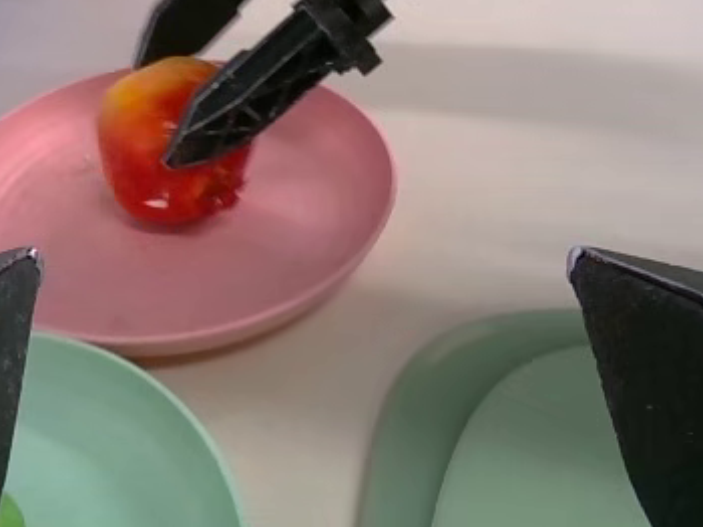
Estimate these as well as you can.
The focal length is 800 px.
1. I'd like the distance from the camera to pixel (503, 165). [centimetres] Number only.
36.7
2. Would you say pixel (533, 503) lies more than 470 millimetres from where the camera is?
nope
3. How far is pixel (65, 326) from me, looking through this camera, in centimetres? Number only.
27.1
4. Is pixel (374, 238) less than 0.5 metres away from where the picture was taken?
yep
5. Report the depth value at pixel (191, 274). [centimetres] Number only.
29.9
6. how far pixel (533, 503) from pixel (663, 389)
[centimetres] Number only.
15.7
